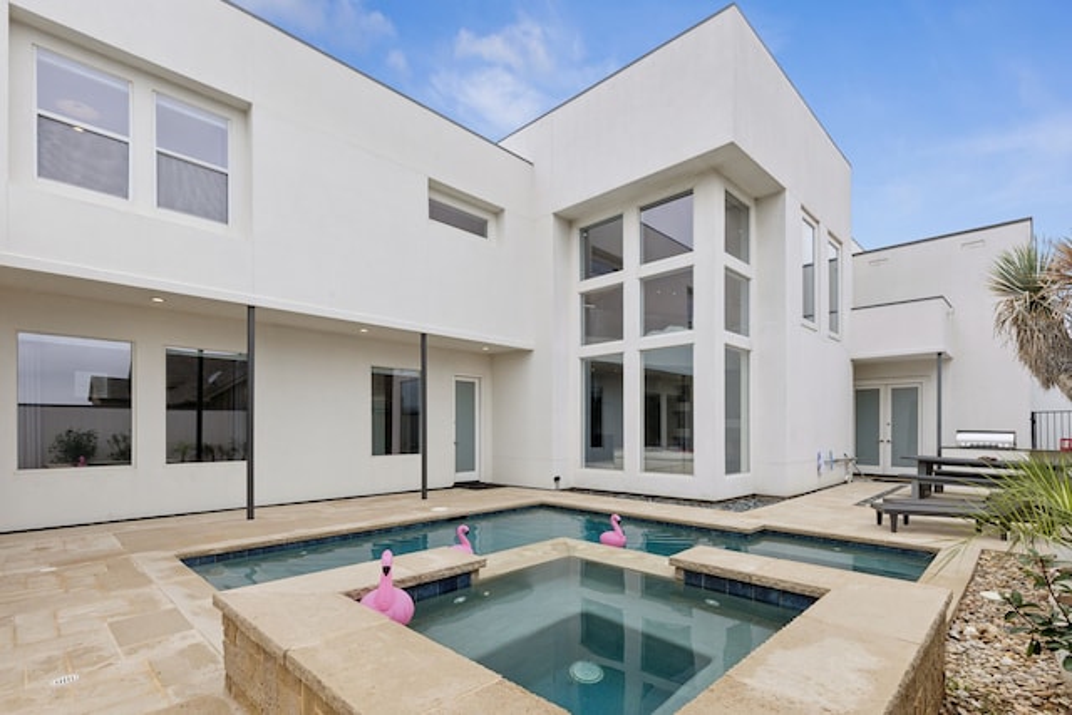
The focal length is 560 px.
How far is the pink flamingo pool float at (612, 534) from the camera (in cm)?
615.0
